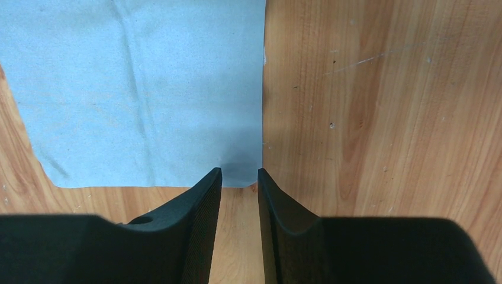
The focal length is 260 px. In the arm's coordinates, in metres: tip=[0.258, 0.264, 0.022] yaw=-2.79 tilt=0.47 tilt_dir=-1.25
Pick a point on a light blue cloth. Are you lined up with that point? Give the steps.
Light blue cloth: at (133, 72)
Where the gripper would land: (238, 168)
Offset right in the image: about -0.054 m
Offset up in the image: about 0.057 m
Image right, in the arm's axes = (cos(yaw), sin(yaw)) = (cos(-2.79), sin(-2.79)) = (-0.939, -0.344)
Image up, in the arm's axes = (-sin(yaw), cos(yaw)) = (0.344, -0.939)
Move = offset right * image right + offset up * image up = -0.054 * (-0.939, -0.344) + 0.057 * (0.344, -0.939) = (0.070, -0.035) m
Target = tip + move = (0.258, 0.264) + (0.070, -0.035) = (0.328, 0.229) m
Length of the move = sqrt(0.070^2 + (-0.035)^2) = 0.078 m
Lined up (within 0.02 m)? 0.078 >= 0.02, so no
